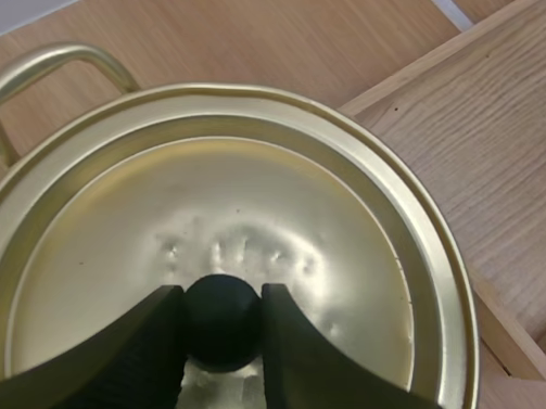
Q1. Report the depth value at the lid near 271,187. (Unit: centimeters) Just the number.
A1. 15.0

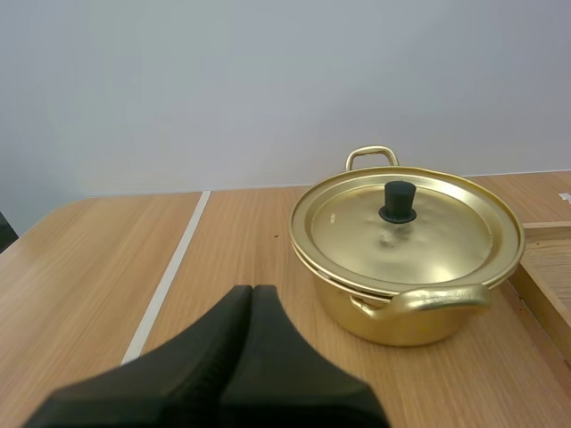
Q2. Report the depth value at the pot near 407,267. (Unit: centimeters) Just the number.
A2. 22.3

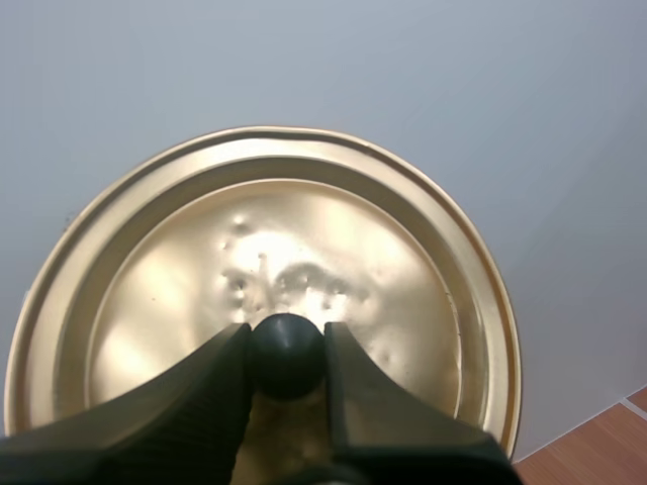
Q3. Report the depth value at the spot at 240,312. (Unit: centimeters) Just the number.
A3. 14.0

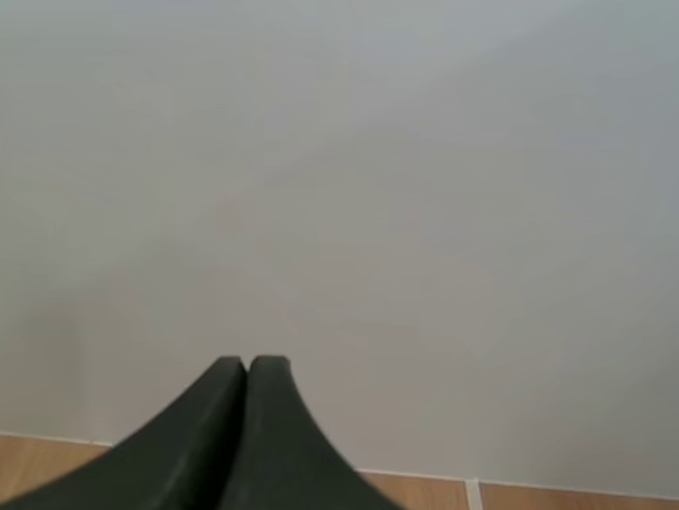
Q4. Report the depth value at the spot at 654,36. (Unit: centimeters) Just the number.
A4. 35.0

